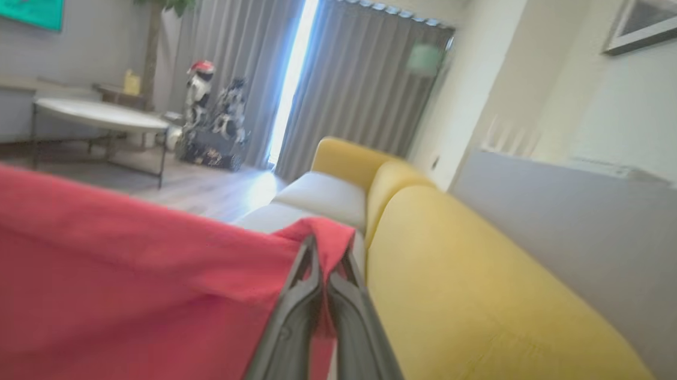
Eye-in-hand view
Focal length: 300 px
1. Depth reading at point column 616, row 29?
1.15 metres
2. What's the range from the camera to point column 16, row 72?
1.92 metres
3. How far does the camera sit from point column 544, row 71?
1.50 metres
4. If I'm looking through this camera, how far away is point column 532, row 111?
1.53 metres
